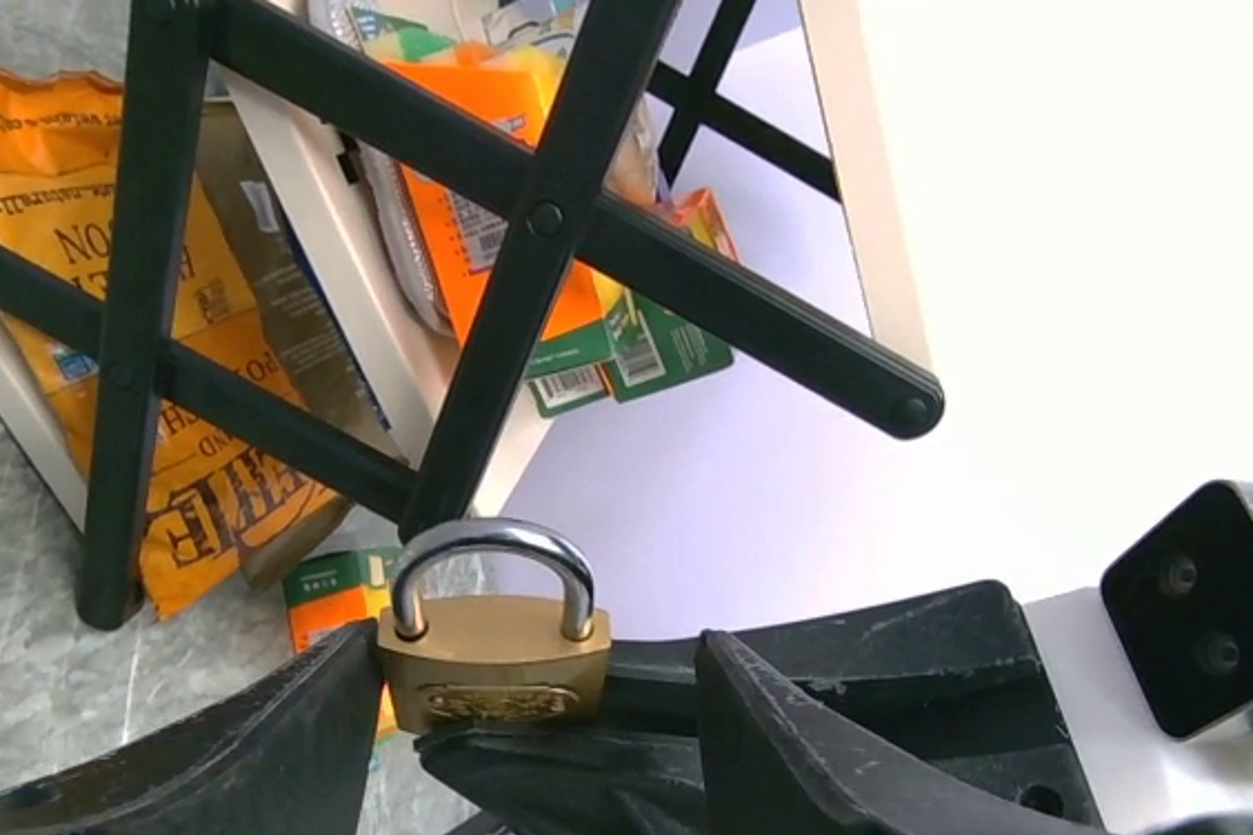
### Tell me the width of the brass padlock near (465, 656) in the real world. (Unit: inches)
~1.4 in.

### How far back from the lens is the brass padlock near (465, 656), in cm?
~13.5 cm.

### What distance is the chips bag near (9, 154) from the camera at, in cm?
~40.9 cm.

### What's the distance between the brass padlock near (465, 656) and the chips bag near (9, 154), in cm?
~42.2 cm.

